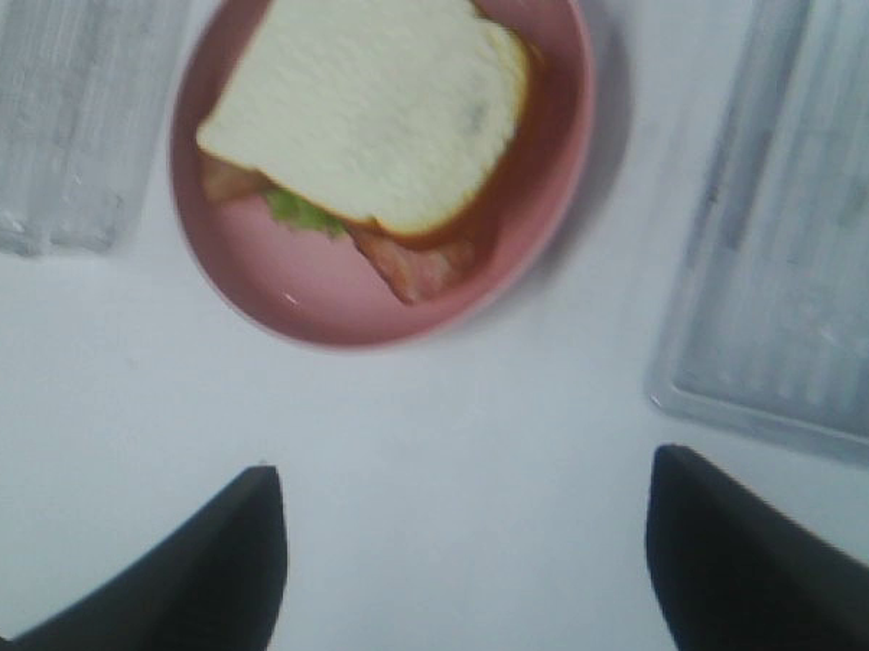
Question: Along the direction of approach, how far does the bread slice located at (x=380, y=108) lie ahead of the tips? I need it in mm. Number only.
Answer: 203

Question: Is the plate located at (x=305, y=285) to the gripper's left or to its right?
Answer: left

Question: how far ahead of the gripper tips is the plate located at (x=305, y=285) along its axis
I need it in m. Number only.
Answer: 0.229

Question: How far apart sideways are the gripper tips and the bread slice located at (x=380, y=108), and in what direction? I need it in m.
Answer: 0.025 to the left

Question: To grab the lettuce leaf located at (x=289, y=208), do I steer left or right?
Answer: left

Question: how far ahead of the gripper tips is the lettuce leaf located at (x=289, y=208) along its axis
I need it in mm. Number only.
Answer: 225

